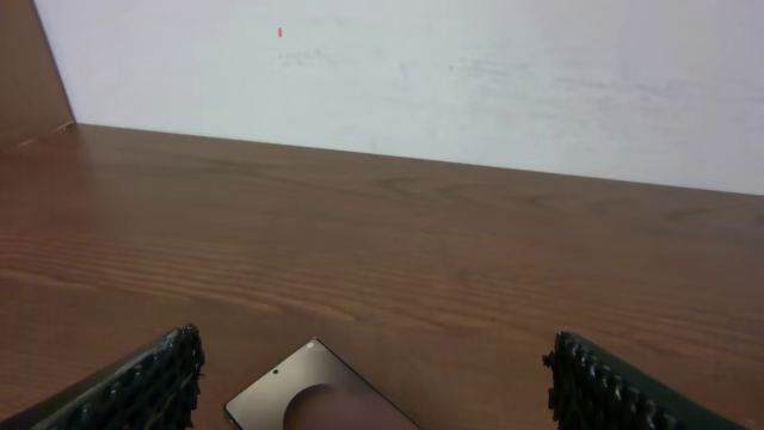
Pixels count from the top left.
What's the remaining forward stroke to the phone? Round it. 0.10 m.
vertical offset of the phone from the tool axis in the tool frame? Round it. Down: 0.14 m.
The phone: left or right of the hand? Left.
